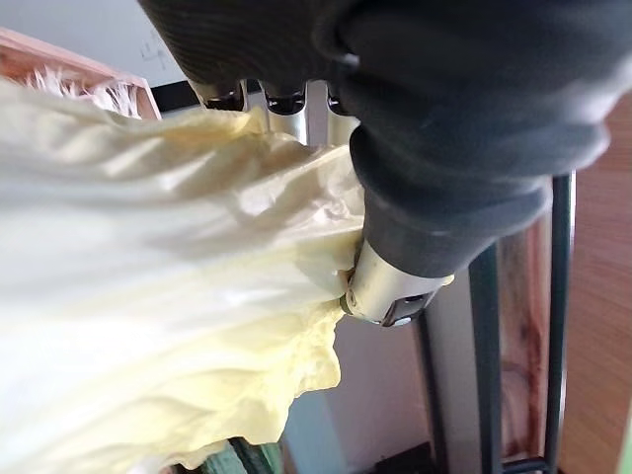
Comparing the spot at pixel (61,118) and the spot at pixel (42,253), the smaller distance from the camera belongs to the spot at pixel (42,253).
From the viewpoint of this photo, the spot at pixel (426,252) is three inches away.
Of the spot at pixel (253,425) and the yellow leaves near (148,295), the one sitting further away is the spot at pixel (253,425).
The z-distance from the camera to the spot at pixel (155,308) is three inches.
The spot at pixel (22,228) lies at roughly three inches from the camera.
